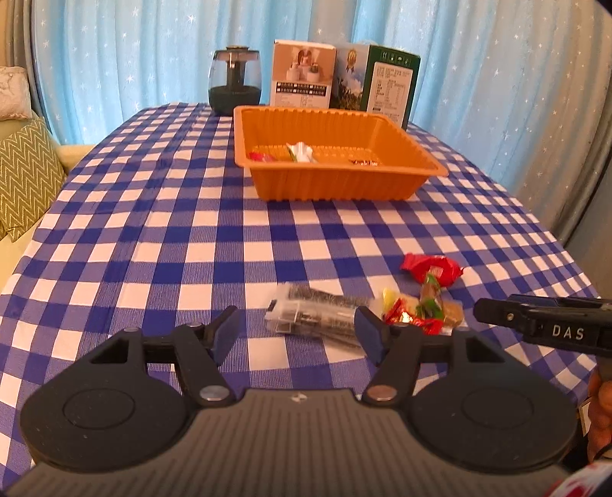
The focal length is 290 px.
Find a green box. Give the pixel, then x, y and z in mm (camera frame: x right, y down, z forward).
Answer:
(383, 80), at (173, -327, 496)

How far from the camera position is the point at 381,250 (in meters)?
0.297

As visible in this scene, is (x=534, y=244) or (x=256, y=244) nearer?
(x=256, y=244)

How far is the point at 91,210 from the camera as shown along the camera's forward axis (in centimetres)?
29.3

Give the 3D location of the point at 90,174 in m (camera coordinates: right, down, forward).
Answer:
(-0.331, -0.107, 0.357)

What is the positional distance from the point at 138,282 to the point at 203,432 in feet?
0.721

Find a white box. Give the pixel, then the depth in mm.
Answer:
(302, 77), 545 mm

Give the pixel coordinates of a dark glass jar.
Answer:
(234, 80)

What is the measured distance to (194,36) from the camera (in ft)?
2.347

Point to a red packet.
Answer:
(430, 268)

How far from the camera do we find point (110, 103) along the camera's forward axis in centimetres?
87.2

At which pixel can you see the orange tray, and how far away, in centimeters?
(329,184), 33.4 centimeters

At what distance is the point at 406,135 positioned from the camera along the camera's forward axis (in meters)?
0.419

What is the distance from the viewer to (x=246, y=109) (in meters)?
0.421

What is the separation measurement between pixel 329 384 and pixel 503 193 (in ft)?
1.746

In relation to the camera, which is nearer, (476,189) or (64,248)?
(64,248)

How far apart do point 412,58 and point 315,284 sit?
1.711 feet

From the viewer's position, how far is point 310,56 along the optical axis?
1.693 ft

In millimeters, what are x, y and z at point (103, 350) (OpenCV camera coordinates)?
(-62, 34, 70)

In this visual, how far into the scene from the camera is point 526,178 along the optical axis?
36.91 inches

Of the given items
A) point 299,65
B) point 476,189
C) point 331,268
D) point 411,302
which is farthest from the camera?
point 299,65

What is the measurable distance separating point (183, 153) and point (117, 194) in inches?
5.30

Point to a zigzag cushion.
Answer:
(23, 176)
